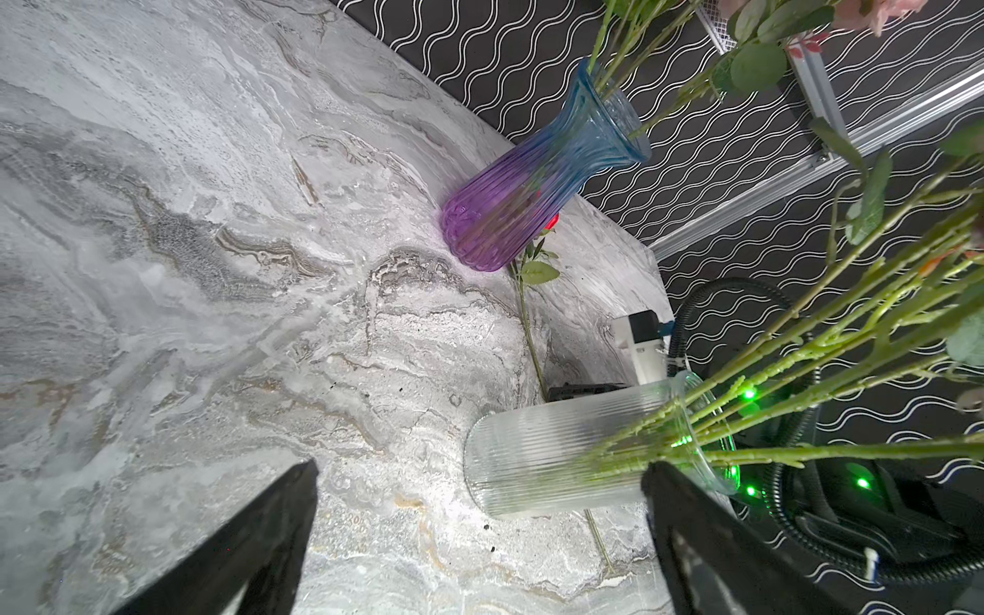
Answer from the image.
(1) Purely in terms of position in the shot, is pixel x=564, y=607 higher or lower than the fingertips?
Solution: lower
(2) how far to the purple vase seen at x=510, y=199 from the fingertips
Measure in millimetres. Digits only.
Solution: 298
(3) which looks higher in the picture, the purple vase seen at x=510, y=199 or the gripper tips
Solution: the purple vase seen at x=510, y=199
